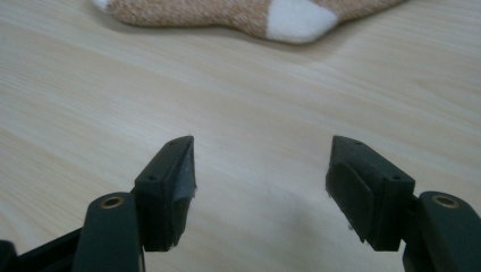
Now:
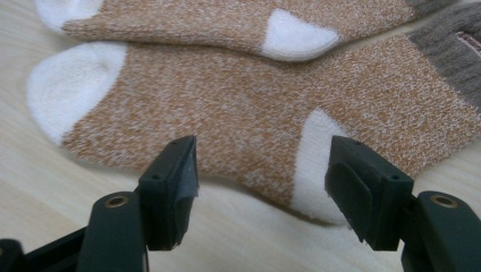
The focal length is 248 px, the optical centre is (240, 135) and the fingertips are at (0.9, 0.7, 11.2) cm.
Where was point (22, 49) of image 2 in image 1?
out of view
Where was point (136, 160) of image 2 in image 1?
[157, 15]
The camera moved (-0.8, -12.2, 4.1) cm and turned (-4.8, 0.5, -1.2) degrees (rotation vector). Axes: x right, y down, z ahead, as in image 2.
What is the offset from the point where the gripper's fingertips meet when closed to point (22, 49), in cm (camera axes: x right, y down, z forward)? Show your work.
In image 1: out of view, so can't triangulate
Depth by eye ≈ 18.3 cm
Right of the camera ≈ -16.3 cm
Down from the camera ≈ -6.5 cm
Offset = (right, down, depth) - fingertips = (-16.3, -6.5, 18.3) - (0.9, 0.7, 11.2) = (-17.2, -7.2, 7.1) cm
Is that point where the fingertips would close? no
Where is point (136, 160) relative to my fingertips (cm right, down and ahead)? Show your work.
In image 1: (157, 15)
Lens distortion: small
Corrected for the turn = (157, 15) rotated by (4.8, -0.5, 1.2) degrees = (154, -14)
Parallax in y = -14 - 160 = -174 px
Pixels from centre = -14 - 135 = -149 px
Depth = (focal length × move down - pixels from centre × move ahead) / parallax = (248 × (-12.2) - (-149) × 4.1) / (-174) = (-3025.6 - (-610.9)) / (-174) = -2414.7 / (-174) = 13.9 cm
Right of the camera = (x - centre x) × depth / focal length = (136 - 240) × 13.9 / 248 = -5.8 cm
Down from the camera = (y - centre y) × depth / focal length = (160 - 135) × 13.9 / 248 = 1.4 cm
Offset = (right, down, depth) - fingertips = (-5.8, 1.4, 13.9) - (0.9, 0.7, 11.2) = (-6.7, 0.7, 2.7) cm
Is that point where the fingertips would close? no
